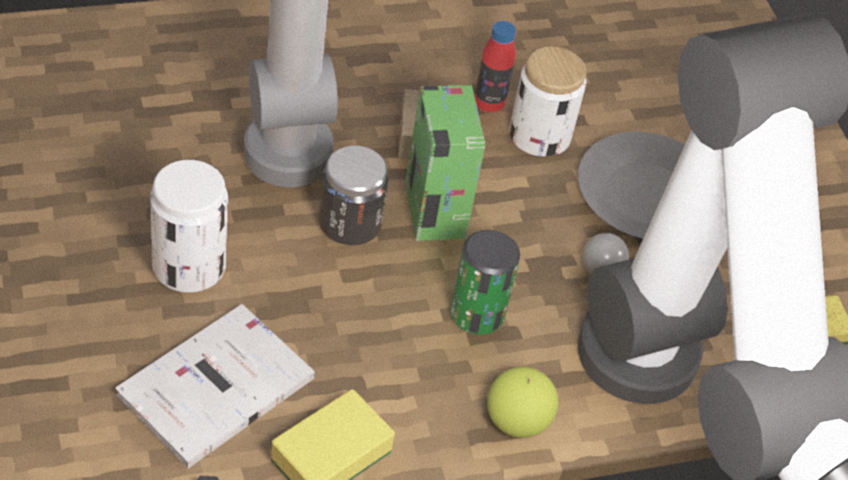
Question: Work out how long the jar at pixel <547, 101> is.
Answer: roughly 0.14m

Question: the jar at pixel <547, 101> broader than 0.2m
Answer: no

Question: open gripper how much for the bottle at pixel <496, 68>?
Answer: roughly 0.04m

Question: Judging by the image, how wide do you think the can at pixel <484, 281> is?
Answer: roughly 0.06m

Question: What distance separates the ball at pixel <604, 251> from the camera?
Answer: roughly 1.88m

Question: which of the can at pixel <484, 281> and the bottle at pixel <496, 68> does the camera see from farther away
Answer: the bottle

